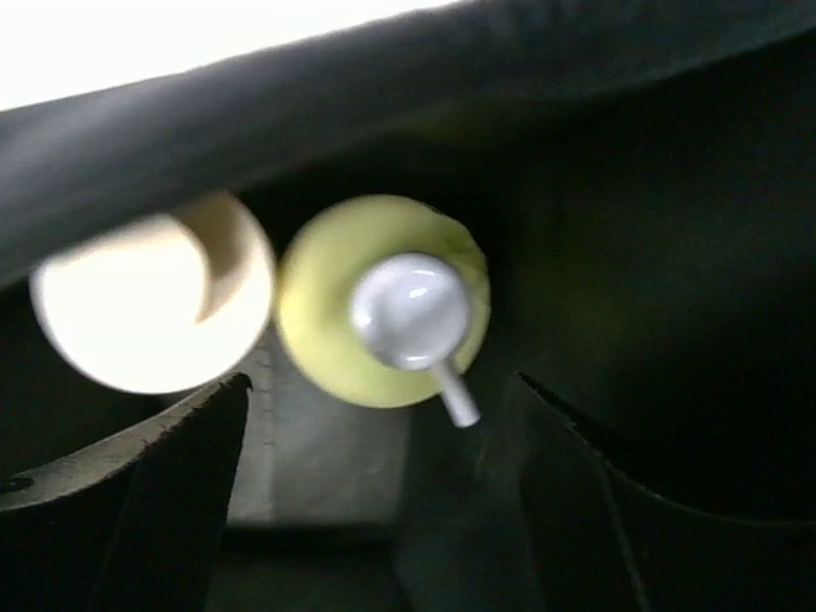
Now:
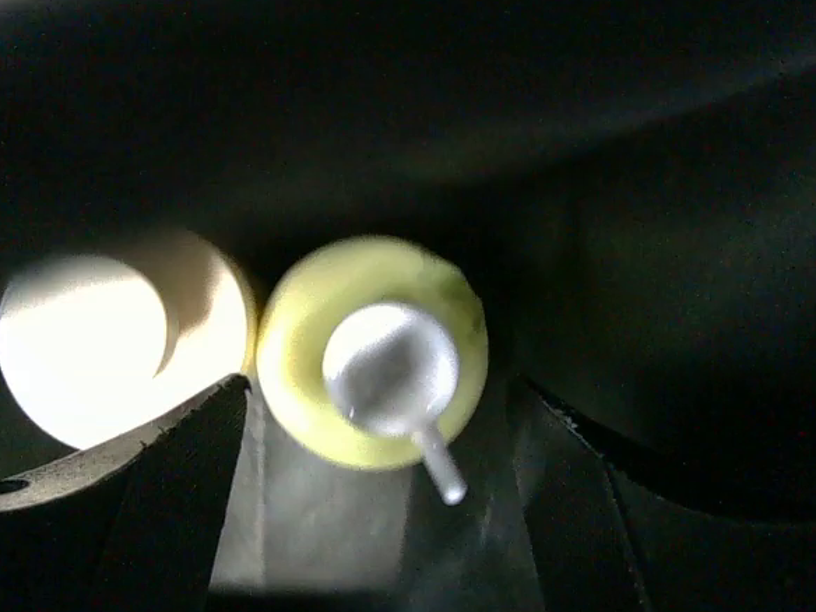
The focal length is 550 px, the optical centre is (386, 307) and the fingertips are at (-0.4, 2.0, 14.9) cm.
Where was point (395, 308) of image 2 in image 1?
[419, 256]
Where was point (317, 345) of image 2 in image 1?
[341, 292]
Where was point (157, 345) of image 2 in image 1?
[194, 295]
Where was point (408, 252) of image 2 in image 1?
[420, 209]
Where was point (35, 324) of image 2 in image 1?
[80, 276]
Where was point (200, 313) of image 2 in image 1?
[233, 264]
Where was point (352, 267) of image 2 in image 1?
[371, 221]
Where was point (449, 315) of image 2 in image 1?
[458, 266]
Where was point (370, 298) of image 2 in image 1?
[391, 248]
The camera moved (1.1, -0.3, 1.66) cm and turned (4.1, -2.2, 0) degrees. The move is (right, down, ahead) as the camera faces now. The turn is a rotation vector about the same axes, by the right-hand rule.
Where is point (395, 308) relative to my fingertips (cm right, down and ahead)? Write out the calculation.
In image 1: (419, 256)
Lens distortion: small
Corrected for the turn = (419, 256) rotated by (-4.1, 2.2, 0) degrees = (440, 295)
Parallax in x = 440 − 395 = 45 px
Pixels from centre = 440 − 386 = 54 px
Depth = (focal length × move right − pixels from centre × move ahead) / parallax = (550 × 1.1 − 54 × 1.66) / 45 = (605 − 89.64) / 45 = 515.36 / 45 = 11.5 cm
Right of the camera = (x − centre x) × depth / focal length = (395 − 386) × 11.5 / 550 = 0.2 cm
Down from the camera = (y − centre y) × depth / focal length = (308 − 307) × 11.5 / 550 = 0.0 cm
Offset = (right, down, depth) − fingertips = (0.2, 0.0, 11.5) − (-0.4, 2.0, 14.9) = (0.6, -2.0, -3.4) cm
Is that point where the fingertips would close? no
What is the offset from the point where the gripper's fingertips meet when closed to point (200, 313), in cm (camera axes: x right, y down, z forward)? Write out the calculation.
In image 1: (233, 264)
Lens distortion: small
Corrected for the turn = (233, 264) rotated by (-4.1, 2.2, 0) degrees = (256, 304)
Parallax in x = 256 − 200 = 56 px
Pixels from centre = 256 − 386 = -130 px
Depth = (focal length × move right − pixels from centre × move ahead) / parallax = (550 × 1.1 − (-130) × 1.66) / 56 = (605 − (-215.8)) / 56 = 820.8 / 56 = 14.7 cm
Right of the camera = (x − centre x) × depth / focal length = (200 − 386) × 14.7 / 550 = -5.0 cm
Down from the camera = (y − centre y) × depth / focal length = (313 − 307) × 14.7 / 550 = 0.2 cm
Offset = (right, down, depth) − fingertips = (-5.0, 0.2, 14.7) − (-0.4, 2.0, 14.9) = (-4.6, -1.8, -0.2) cm
Is that point where the fingertips would close? maybe
